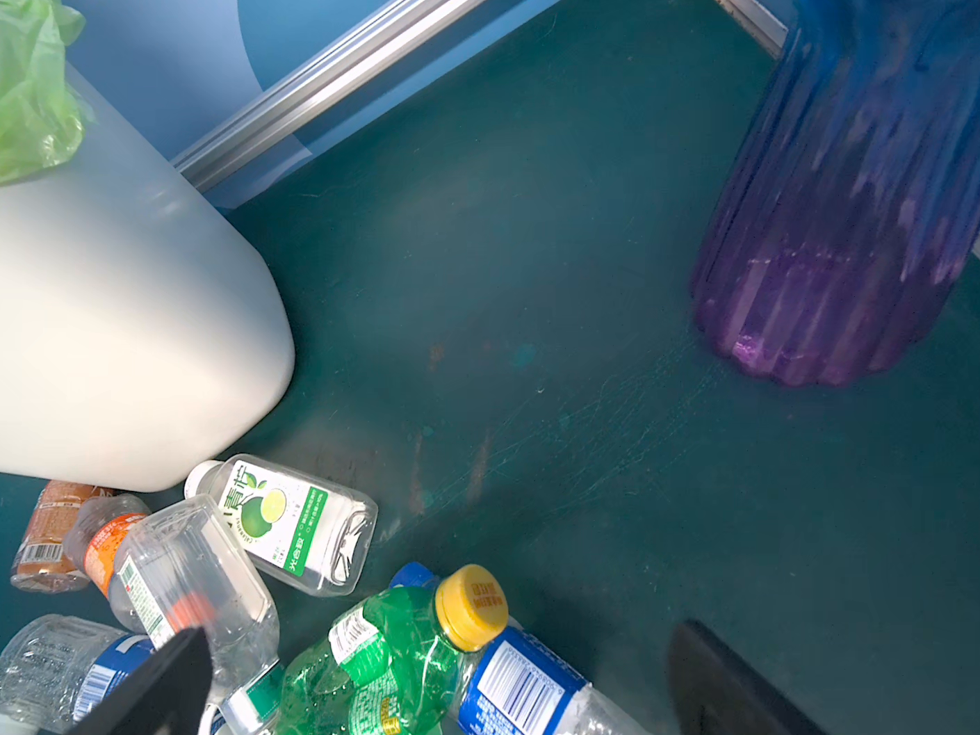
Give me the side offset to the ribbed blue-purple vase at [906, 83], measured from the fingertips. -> right 13.3 cm
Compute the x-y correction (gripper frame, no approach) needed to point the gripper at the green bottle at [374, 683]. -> left 2.5 cm and down 14.4 cm
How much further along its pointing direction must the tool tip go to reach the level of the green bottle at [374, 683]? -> ~8.5 cm
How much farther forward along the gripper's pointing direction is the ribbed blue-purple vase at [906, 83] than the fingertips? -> ~8.5 cm
